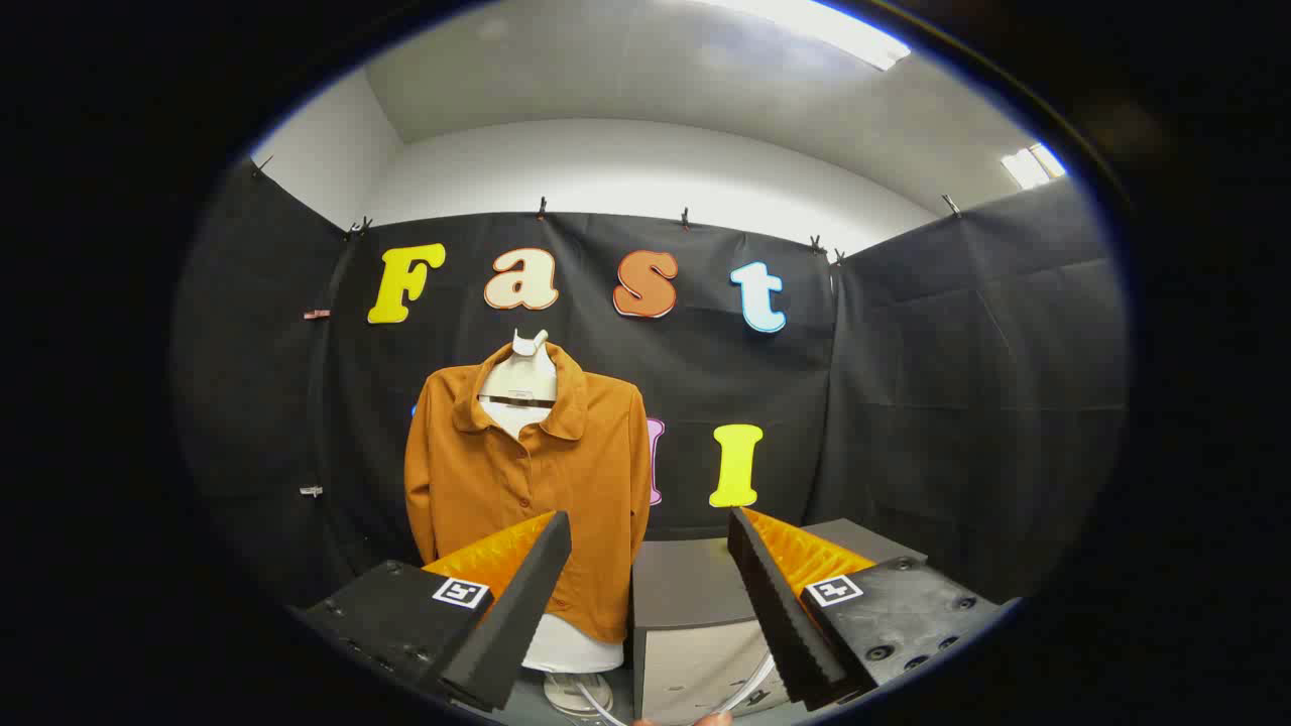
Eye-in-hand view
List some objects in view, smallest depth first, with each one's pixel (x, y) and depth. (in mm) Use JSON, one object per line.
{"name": "orange shirt", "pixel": [467, 480], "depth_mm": 457}
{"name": "yellow letter", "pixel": [401, 273], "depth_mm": 801}
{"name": "orange letter", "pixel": [525, 277], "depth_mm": 898}
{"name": "orange letter", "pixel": [644, 289], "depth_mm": 968}
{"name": "black curtain", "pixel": [698, 368], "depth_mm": 990}
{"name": "yellow letter", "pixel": [736, 442], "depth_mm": 994}
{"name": "blue letter", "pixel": [756, 284], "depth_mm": 1035}

